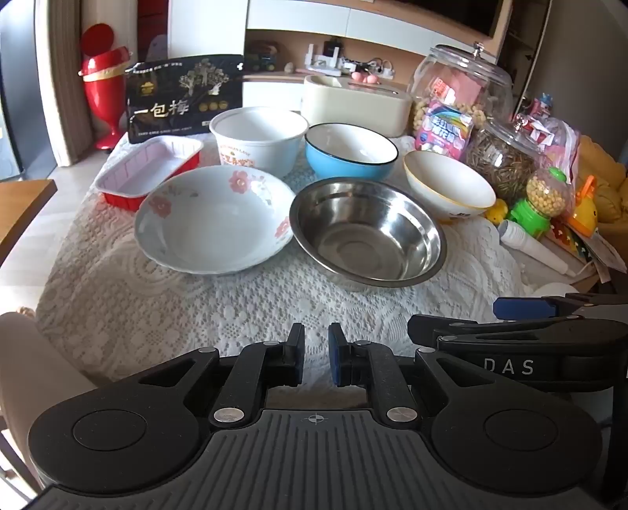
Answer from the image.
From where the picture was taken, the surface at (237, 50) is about 1.321 m away.
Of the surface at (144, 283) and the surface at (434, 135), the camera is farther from the surface at (434, 135).
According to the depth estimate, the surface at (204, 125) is 0.507 m from the camera.
